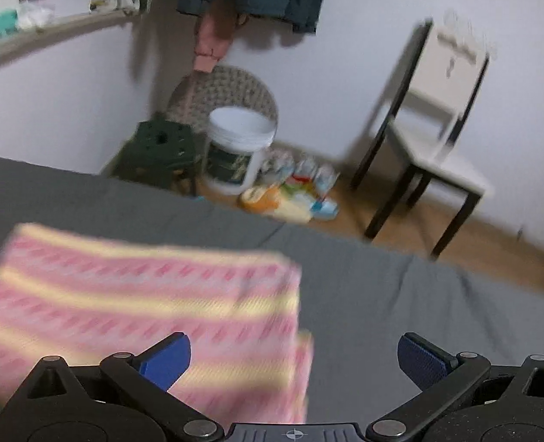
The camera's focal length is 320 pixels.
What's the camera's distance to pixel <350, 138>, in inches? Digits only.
57.2

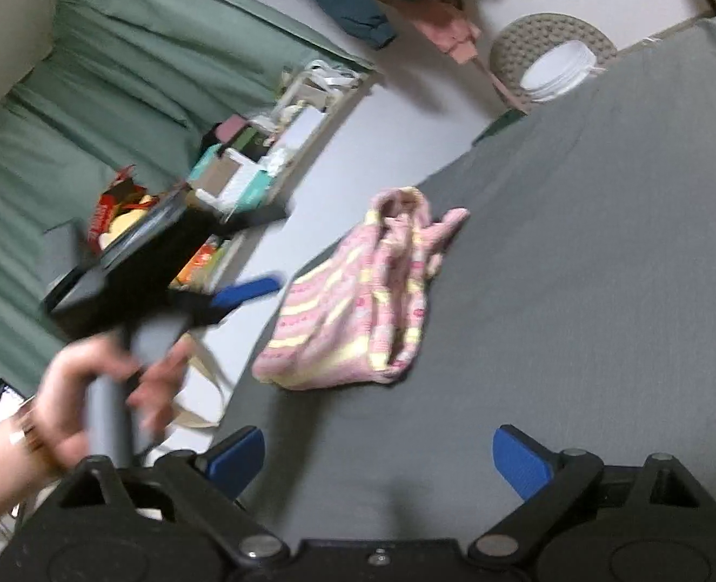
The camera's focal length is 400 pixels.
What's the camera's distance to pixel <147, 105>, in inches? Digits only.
53.2

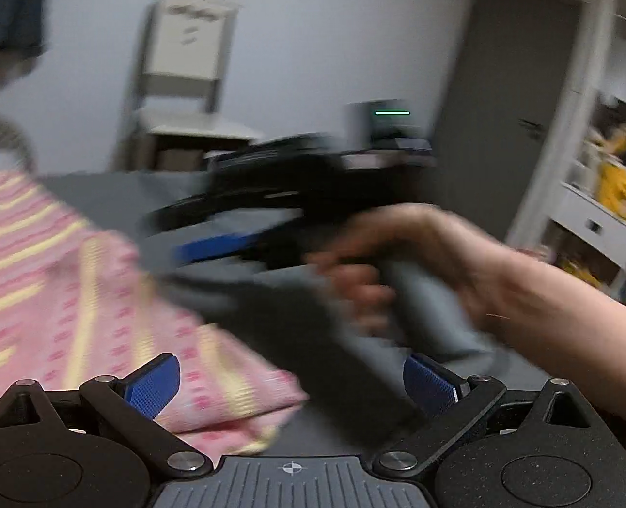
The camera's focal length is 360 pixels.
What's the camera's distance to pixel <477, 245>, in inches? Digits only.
8.4

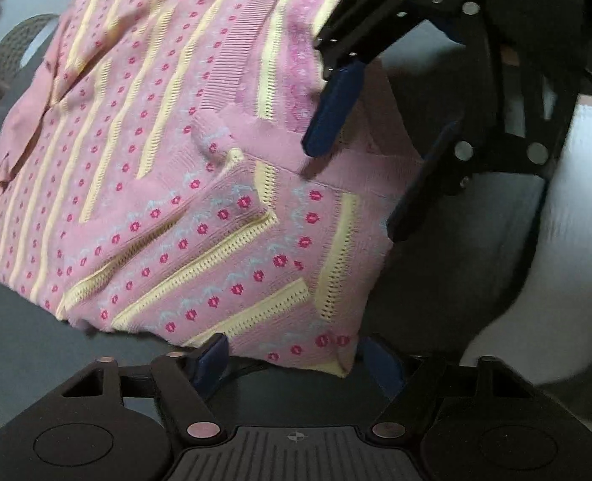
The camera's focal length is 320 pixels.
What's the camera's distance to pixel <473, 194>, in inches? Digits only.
7.5

